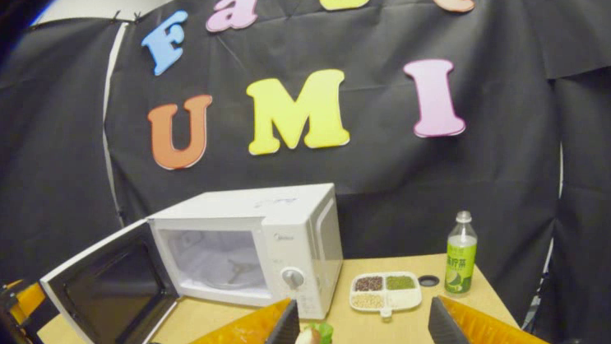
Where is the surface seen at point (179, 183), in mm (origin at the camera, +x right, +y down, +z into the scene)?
(-504, 36, 960)

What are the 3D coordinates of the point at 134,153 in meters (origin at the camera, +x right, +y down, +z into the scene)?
(-0.776, -0.116, 0.994)

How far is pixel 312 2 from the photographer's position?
0.812m

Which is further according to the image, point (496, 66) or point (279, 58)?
point (279, 58)

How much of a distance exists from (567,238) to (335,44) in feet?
3.541

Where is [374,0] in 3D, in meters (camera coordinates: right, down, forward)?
(0.206, -0.728, 0.747)

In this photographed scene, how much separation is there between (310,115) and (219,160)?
0.366 m

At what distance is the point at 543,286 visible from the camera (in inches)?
23.19

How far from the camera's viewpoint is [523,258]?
63.9 cm

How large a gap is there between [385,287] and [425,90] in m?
0.668

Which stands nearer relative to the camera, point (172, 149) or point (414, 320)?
point (414, 320)

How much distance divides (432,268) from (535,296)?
2.004ft

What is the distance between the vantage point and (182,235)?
68.5 cm

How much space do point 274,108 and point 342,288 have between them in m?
0.675

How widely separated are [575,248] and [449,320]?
2.773 ft

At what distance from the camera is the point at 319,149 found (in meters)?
0.858

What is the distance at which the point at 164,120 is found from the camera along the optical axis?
3.110 feet

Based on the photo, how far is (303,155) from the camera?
87.3 centimetres

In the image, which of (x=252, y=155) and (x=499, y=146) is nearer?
(x=499, y=146)

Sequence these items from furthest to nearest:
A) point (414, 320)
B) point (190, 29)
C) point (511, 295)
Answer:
point (190, 29)
point (511, 295)
point (414, 320)

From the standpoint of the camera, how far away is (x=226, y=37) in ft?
2.876

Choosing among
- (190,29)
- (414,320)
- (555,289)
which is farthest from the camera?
(190,29)

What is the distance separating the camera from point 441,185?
0.746 metres
